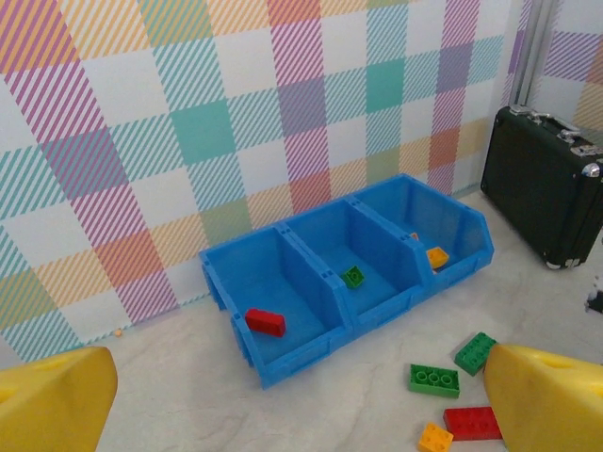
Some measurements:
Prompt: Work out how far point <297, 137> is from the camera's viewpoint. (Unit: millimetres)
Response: 660 mm.

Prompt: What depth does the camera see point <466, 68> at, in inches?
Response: 30.1 in.

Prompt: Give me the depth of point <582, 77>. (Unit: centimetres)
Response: 75.2 cm.

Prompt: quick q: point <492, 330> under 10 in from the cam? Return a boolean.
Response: False

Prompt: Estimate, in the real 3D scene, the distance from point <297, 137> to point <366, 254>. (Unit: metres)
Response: 0.258 m.

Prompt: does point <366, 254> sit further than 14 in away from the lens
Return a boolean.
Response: True

